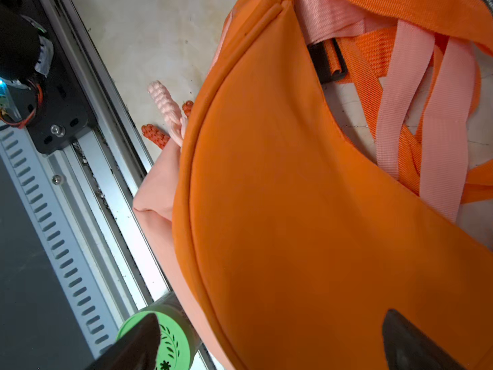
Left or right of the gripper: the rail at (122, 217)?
Left.
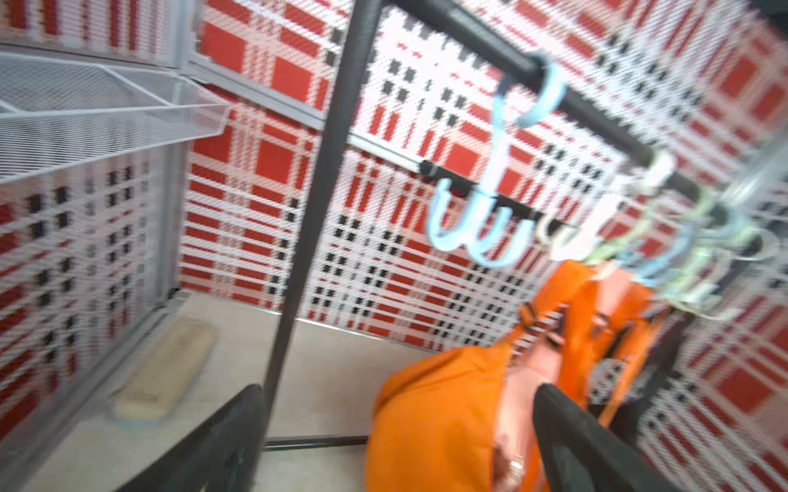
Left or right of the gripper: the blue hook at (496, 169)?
Right.
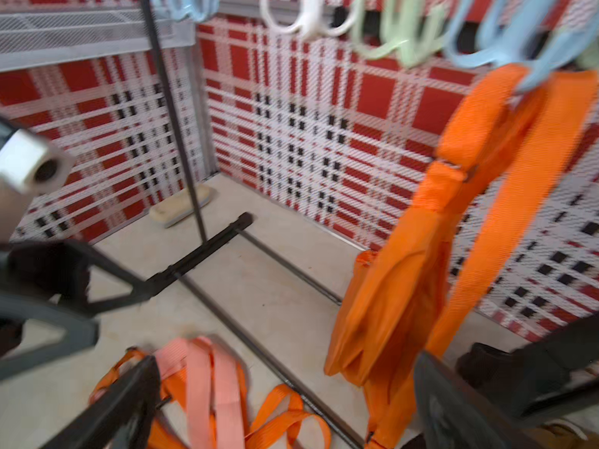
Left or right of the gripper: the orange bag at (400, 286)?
Right.
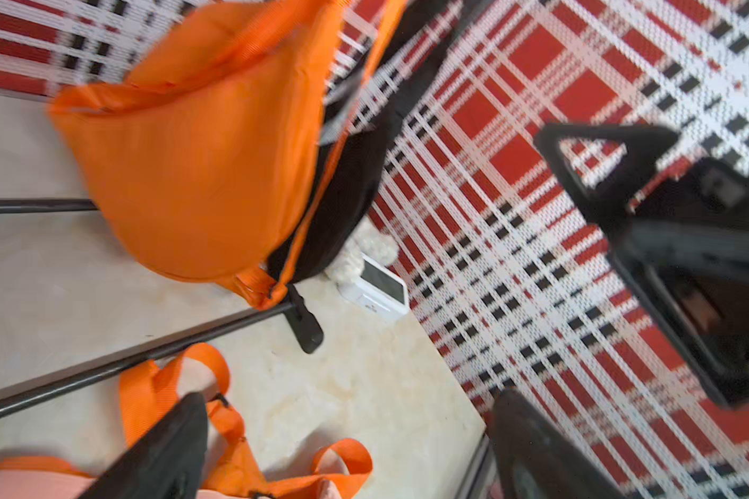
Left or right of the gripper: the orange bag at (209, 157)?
Left.
